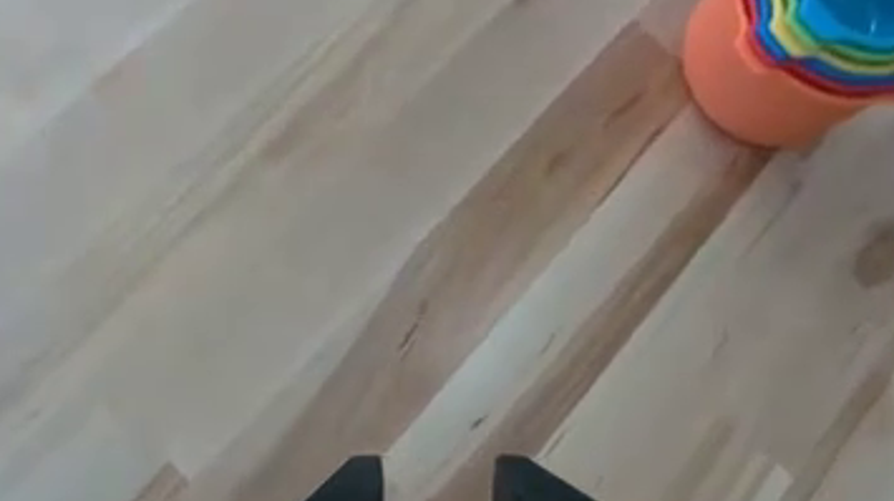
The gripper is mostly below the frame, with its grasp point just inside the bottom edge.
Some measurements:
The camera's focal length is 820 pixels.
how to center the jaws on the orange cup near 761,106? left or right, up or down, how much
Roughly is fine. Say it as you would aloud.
Right by fifteen centimetres / up by four centimetres.
